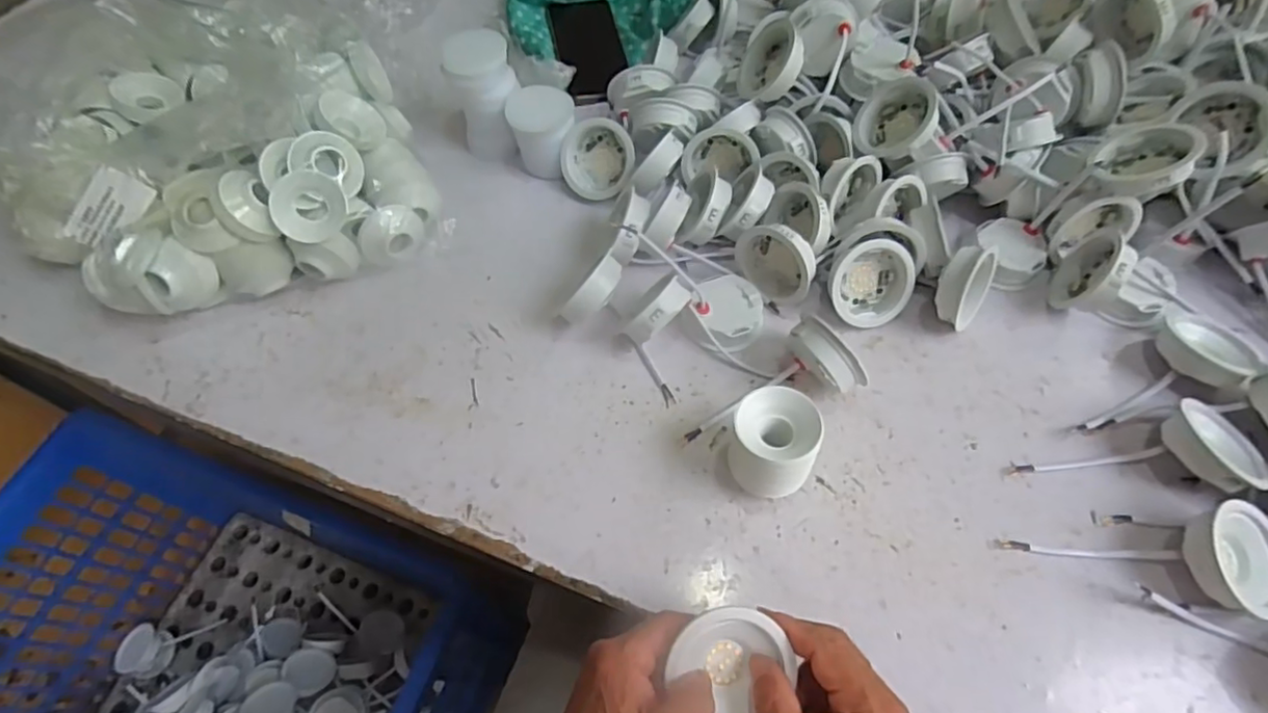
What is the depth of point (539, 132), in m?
0.59
